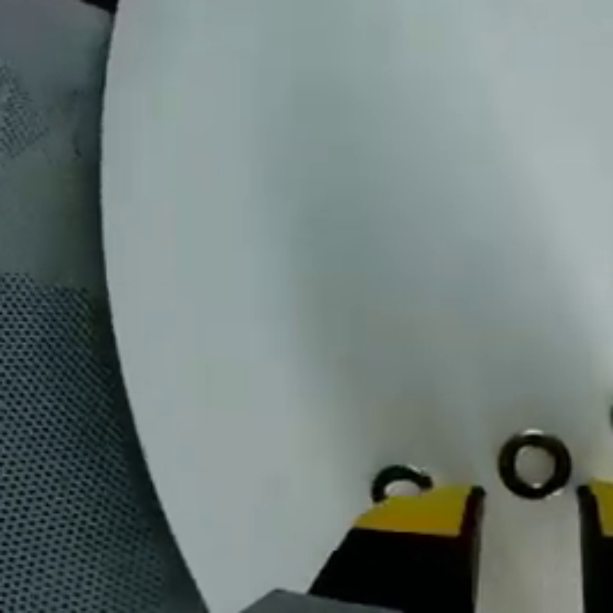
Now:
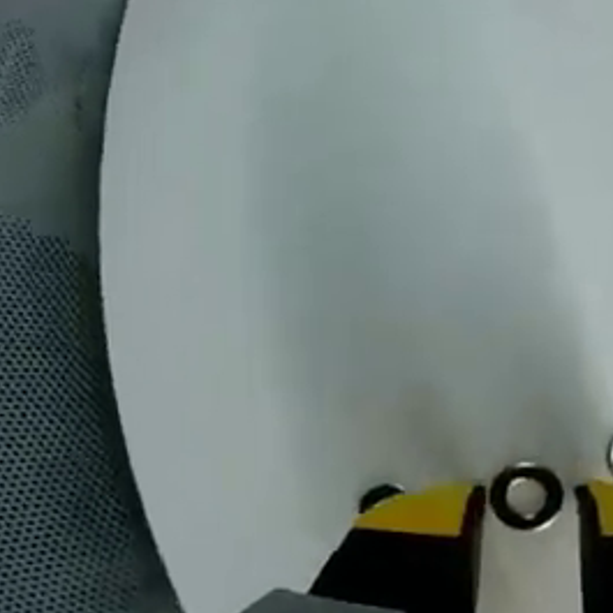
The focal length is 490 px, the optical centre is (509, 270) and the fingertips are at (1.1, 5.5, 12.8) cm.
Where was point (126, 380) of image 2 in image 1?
[137, 385]
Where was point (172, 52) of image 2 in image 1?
[159, 69]
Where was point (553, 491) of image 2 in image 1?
[561, 460]
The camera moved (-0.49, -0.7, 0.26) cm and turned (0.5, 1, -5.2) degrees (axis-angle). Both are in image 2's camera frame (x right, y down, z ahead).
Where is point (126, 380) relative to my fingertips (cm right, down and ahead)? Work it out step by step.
Same point in image 1: (137, 385)
Lens distortion: too large to triangulate
Depth by eye ≈ 13.3 cm
Right of the camera ≈ -13.8 cm
Down from the camera ≈ 4.0 cm
From the fingertips = (right, down, depth) - fingertips = (-13.8, 4.0, 13.3) - (1.1, 5.5, 12.8) = (-14.9, -1.5, 0.5) cm
Is that point where the fingertips would close? no
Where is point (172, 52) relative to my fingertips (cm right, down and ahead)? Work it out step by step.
Same point in image 1: (159, 69)
Lens distortion: too large to triangulate
Depth by eye ≈ 16.5 cm
Right of the camera ≈ -15.1 cm
Down from the camera ≈ -9.8 cm
From the fingertips = (right, down, depth) - fingertips = (-15.1, -9.8, 16.5) - (1.1, 5.5, 12.8) = (-16.2, -15.3, 3.7) cm
Is that point where the fingertips would close? no
